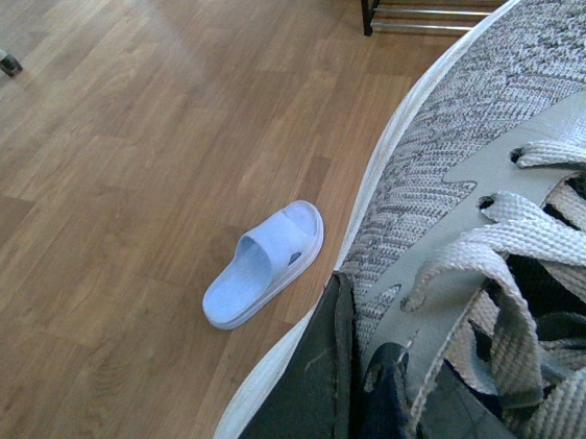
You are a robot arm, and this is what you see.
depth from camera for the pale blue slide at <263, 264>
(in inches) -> Approximately 24.5 in
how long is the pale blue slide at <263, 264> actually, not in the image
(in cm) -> Approximately 22.6 cm
